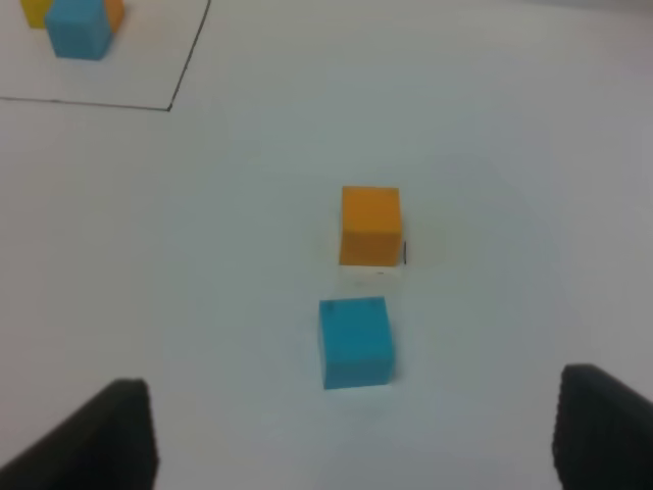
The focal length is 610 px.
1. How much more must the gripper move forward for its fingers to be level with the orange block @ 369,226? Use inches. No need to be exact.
11 in ahead.
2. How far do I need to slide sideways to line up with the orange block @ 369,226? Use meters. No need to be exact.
Approximately 0.03 m to the right.
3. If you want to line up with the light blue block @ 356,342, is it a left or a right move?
Looks like right.
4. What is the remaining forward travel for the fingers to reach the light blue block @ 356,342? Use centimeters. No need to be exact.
21 cm or so.
